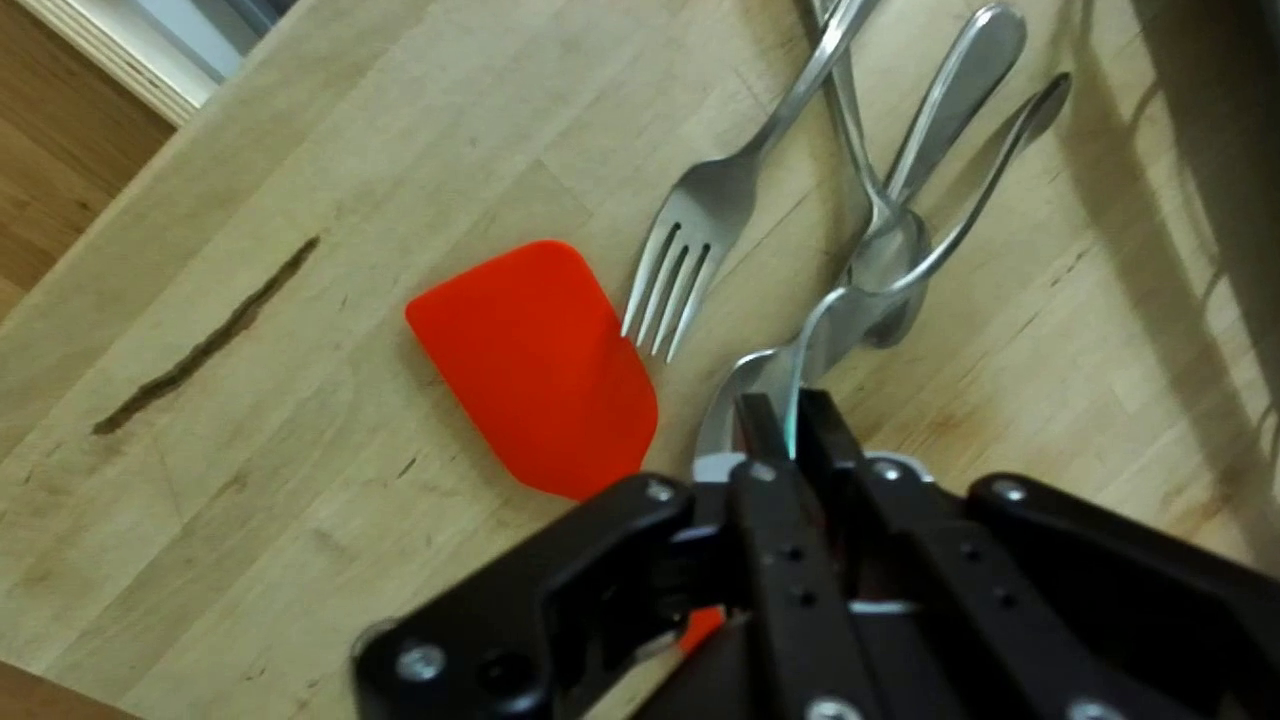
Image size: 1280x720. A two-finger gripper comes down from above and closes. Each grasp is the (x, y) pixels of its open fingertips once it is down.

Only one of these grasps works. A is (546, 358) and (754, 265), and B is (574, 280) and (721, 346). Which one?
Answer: B

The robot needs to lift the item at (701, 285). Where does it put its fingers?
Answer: [[605, 261], [719, 333]]

